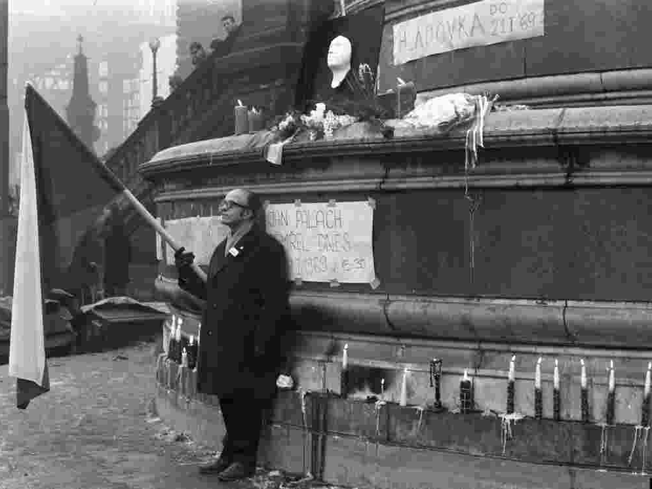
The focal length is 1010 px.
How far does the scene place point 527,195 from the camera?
602cm

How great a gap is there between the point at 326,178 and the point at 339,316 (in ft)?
3.04

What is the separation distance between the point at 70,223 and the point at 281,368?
2005 mm

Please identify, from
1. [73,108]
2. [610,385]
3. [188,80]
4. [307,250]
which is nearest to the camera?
[610,385]

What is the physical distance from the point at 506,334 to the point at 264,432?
1933mm

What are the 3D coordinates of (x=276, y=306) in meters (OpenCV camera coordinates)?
(-0.33, 0.41, 6.68)

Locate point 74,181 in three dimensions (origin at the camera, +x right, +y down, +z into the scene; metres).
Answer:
(-1.92, -0.48, 7.71)

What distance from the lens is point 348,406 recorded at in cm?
653

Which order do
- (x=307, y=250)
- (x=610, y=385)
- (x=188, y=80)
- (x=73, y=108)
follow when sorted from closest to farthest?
(x=610, y=385) → (x=307, y=250) → (x=188, y=80) → (x=73, y=108)

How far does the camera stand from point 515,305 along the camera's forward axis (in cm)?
603

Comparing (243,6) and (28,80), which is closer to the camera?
(28,80)

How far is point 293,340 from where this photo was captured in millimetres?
7028

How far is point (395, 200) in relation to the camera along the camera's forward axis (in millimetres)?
6472

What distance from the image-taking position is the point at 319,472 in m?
6.62

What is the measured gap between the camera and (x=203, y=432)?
7.67 m

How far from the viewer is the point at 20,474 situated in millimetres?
6988

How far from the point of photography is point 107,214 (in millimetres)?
8675

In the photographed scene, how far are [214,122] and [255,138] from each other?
19933 millimetres

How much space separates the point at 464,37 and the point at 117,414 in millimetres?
4565

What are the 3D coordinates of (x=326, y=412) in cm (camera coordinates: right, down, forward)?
(0, 111, 665)

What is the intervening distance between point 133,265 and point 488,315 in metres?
23.6

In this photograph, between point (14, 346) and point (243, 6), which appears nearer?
point (14, 346)

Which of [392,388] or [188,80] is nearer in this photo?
[392,388]
